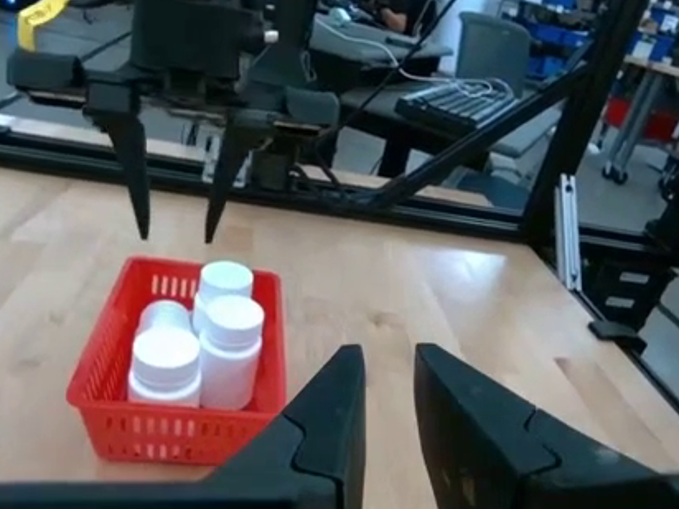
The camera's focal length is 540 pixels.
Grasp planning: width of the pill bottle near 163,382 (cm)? 3.7 centimeters
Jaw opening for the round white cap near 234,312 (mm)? Something like 34 millimeters.
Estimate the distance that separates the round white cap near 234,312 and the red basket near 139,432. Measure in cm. About 8.7 centimeters apart.
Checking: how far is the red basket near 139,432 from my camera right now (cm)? Roughly 29.2 centimeters.
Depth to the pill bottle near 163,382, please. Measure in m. The pill bottle near 163,382 sits about 0.290 meters away.
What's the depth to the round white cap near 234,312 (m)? 0.331 meters.
